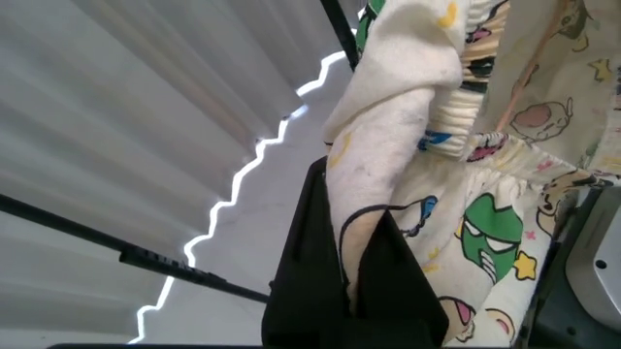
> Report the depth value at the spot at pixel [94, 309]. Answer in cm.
Looks like 105 cm.
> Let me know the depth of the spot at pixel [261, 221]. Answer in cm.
Its depth is about 135 cm.
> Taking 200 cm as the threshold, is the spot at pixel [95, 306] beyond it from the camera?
No
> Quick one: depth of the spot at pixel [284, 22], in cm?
The spot at pixel [284, 22] sits about 123 cm away.
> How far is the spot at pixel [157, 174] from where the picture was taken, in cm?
About 111 cm.
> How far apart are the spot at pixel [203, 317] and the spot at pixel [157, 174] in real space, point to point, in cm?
Around 61 cm, point to point.
